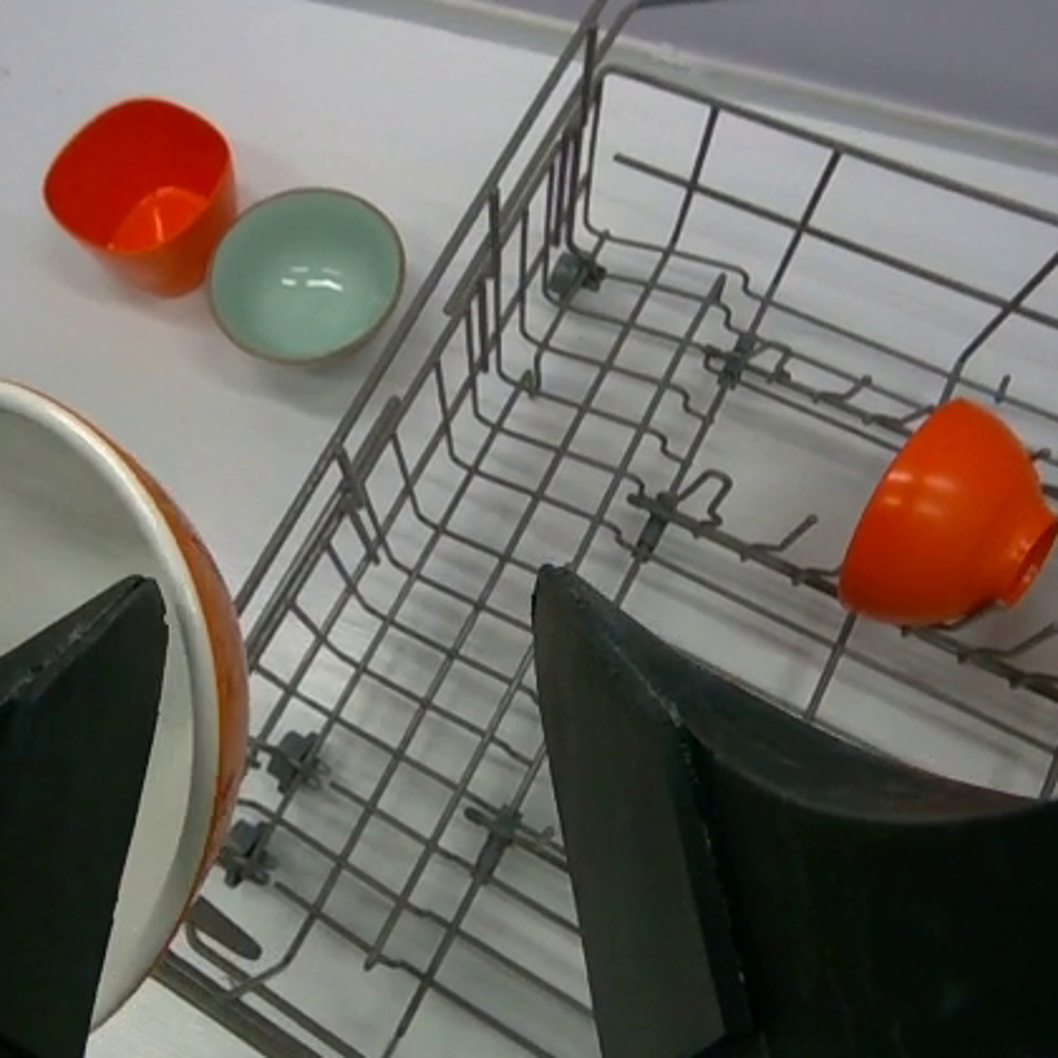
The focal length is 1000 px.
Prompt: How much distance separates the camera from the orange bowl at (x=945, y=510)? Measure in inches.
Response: 16 in

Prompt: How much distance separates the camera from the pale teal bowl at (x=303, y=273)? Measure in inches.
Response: 25 in

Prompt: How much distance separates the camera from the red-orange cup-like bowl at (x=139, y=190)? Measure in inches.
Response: 27 in

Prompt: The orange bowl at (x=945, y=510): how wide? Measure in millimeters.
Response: 82 mm

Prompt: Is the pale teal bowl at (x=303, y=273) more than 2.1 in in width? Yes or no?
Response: yes

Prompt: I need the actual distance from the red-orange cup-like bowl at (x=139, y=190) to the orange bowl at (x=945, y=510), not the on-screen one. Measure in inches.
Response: 21 in

